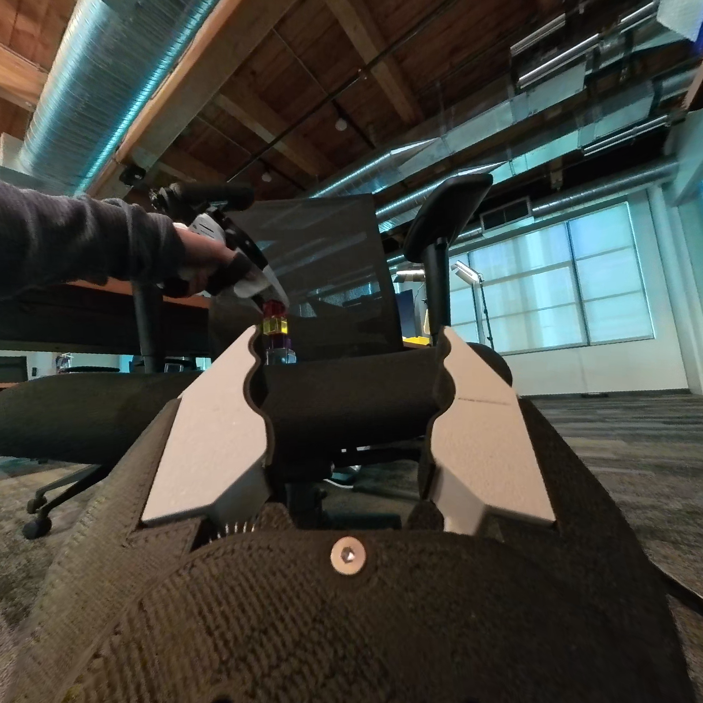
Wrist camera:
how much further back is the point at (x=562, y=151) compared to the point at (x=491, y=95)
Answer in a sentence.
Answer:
Seen from the camera, the point at (x=562, y=151) lies further off than the point at (x=491, y=95) by about 0.4 m.
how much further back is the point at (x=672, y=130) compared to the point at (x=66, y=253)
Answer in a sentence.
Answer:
The depth of the point at (x=672, y=130) exceeds that of the point at (x=66, y=253) by 3.3 m.
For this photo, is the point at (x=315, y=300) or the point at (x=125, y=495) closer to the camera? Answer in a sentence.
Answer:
Out of the point at (x=315, y=300) and the point at (x=125, y=495), closest to the camera is the point at (x=125, y=495).
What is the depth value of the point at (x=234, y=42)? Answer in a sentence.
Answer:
The point at (x=234, y=42) lies at roughly 2.1 m from the camera.
